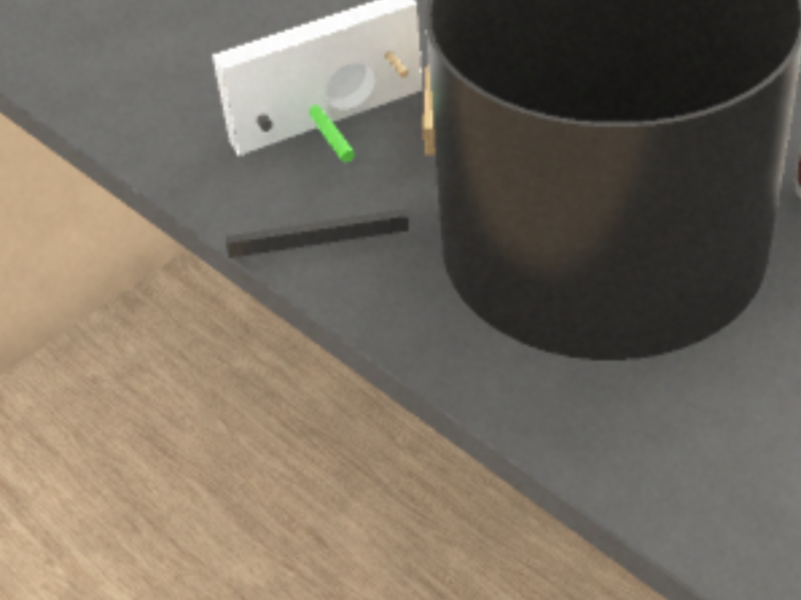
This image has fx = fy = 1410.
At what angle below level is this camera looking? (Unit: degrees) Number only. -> 46
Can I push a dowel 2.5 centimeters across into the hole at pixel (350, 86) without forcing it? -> yes
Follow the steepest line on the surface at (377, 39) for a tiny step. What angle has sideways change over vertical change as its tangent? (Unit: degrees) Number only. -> 1
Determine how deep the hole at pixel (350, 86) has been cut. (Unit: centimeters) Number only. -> 1.6
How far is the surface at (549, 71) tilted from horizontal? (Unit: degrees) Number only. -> 90
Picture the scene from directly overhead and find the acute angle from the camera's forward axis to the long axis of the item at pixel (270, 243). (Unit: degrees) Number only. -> 86
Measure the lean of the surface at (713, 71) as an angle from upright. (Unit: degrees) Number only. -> 0
